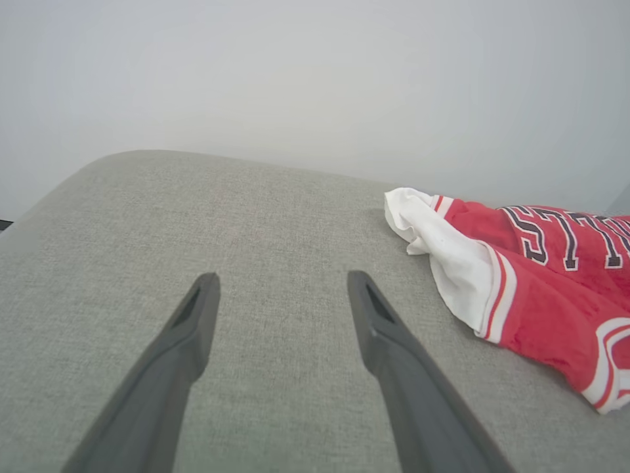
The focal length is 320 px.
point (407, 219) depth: 0.298 m.
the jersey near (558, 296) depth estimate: 0.229 m.
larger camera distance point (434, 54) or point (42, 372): Point (434, 54).
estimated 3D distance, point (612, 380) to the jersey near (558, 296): 0.059 m.
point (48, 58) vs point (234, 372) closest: Point (234, 372).
